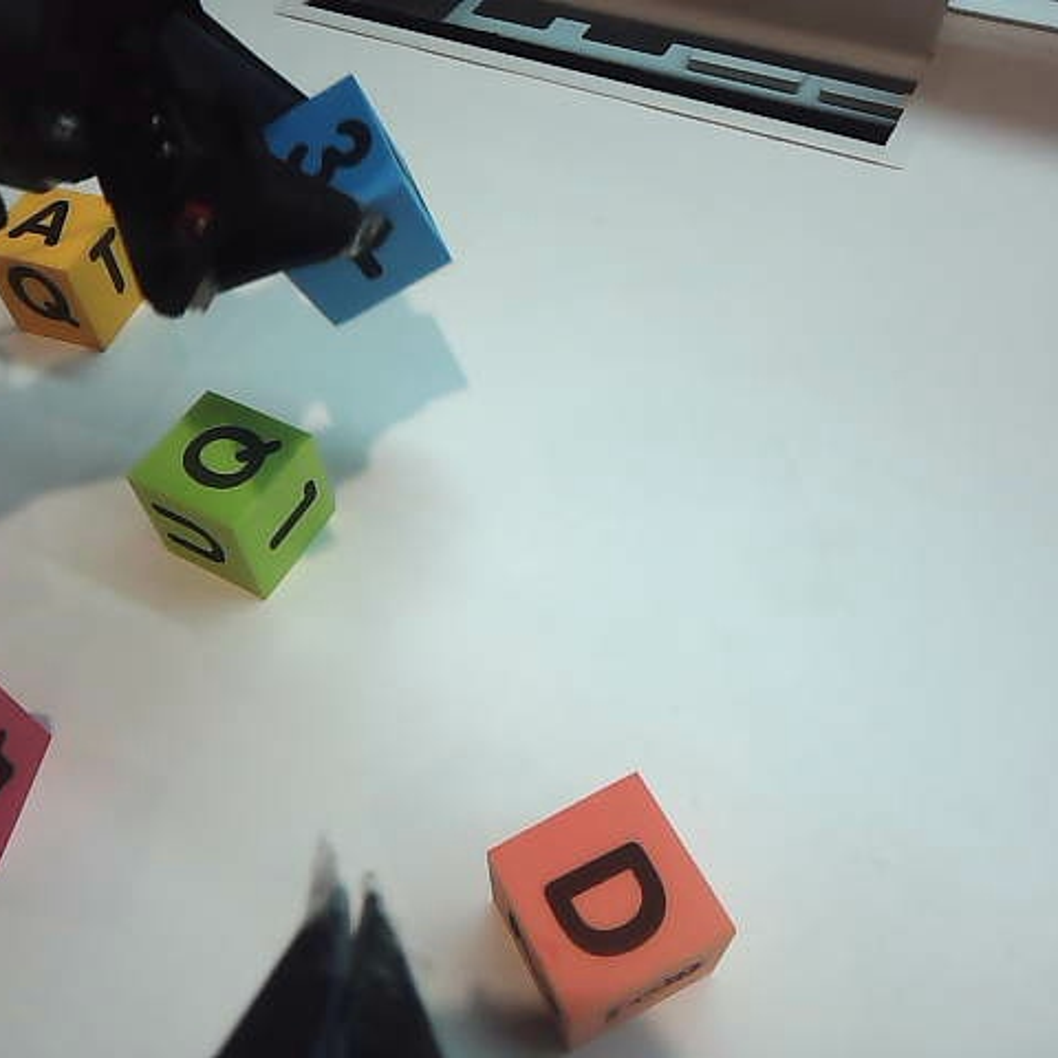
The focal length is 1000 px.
**Question:** Estimate the lime-green block at (234, 490)'s real width, not how big it looks in the image. Answer in a sentence.
**Answer:** The lime-green block at (234, 490) has a width of 2.7 in.

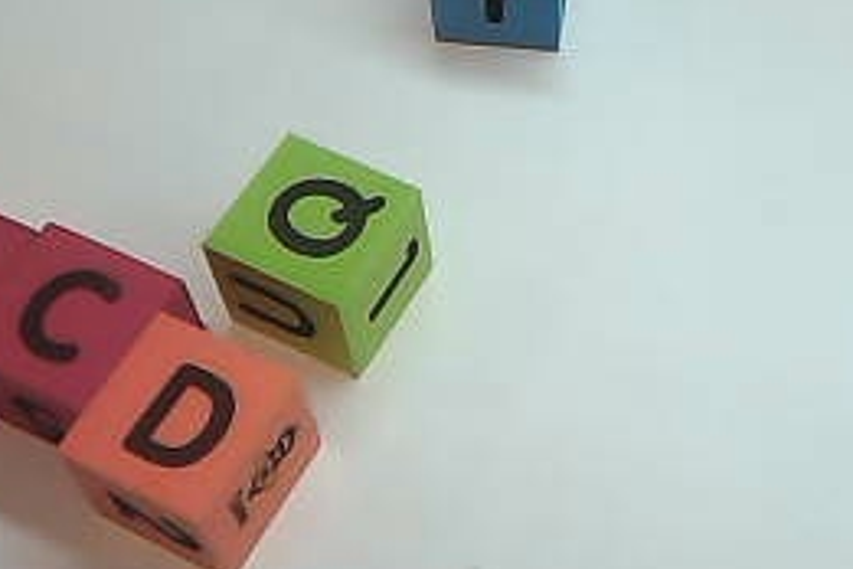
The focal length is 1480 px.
**Question:** Estimate the green block at (321, 253)'s real width, not how big it looks in the image. Answer in a sentence.
**Answer:** The green block at (321, 253) has a width of 2.6 in.

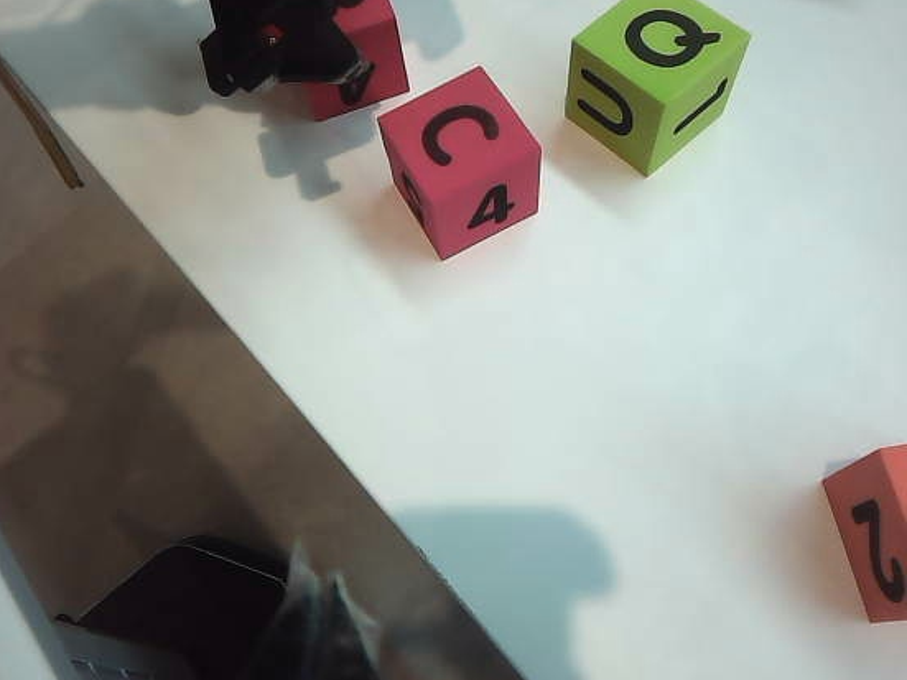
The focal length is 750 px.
**Question:** Estimate the lime-green cube at (655, 63)'s real width, not how big it looks in the image. Answer in a sentence.
**Answer:** The lime-green cube at (655, 63) has a width of 2.8 in.

